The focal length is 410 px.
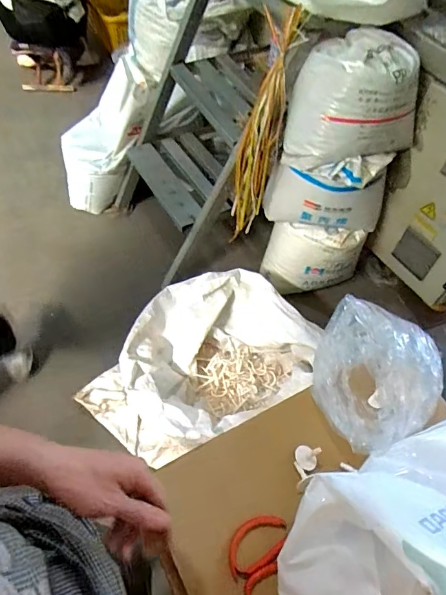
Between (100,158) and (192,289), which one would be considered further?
(100,158)

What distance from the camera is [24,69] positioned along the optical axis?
2303 millimetres

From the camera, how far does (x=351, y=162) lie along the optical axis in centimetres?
114.5

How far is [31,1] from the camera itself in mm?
2102

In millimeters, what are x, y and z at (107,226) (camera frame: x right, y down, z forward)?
(-511, -316, 1831)

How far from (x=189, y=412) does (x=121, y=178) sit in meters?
1.021

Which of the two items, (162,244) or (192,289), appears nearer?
(192,289)

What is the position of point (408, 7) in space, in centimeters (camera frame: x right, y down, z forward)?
(46.0, -72.0, 102.8)

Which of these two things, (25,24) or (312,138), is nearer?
(312,138)

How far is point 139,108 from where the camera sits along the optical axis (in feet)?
5.236

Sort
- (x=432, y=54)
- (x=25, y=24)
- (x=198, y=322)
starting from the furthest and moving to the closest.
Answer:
(x=25, y=24)
(x=198, y=322)
(x=432, y=54)

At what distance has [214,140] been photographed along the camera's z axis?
5.894ft

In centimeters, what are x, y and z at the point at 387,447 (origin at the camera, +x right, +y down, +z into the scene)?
(22.5, 20.6, 56.6)

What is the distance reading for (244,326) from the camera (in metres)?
1.424

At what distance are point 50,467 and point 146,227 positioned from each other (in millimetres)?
1515

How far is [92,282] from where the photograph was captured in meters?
1.795

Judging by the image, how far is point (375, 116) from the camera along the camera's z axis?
107.1 centimetres

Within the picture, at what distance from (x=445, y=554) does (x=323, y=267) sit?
45.06 inches

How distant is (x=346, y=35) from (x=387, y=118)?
0.879ft

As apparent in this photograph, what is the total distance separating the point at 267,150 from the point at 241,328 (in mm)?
582

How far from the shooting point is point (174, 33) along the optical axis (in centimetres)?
154.3

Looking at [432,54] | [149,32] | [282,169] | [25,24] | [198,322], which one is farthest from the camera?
[25,24]

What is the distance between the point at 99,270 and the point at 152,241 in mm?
266
